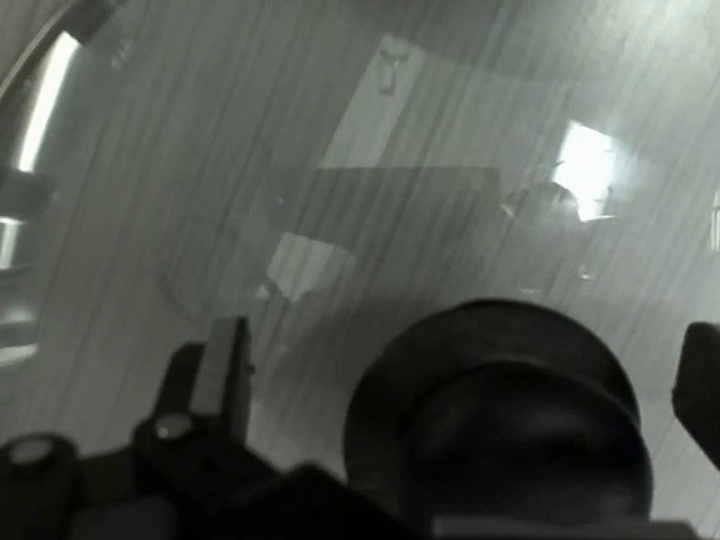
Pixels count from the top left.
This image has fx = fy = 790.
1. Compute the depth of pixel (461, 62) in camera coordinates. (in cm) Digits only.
18.6
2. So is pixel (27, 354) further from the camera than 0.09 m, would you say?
yes
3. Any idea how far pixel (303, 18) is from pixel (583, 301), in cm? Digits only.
9.6
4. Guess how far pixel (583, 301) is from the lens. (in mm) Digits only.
199
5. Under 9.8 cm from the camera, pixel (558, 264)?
no
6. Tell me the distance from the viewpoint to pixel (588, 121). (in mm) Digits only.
190
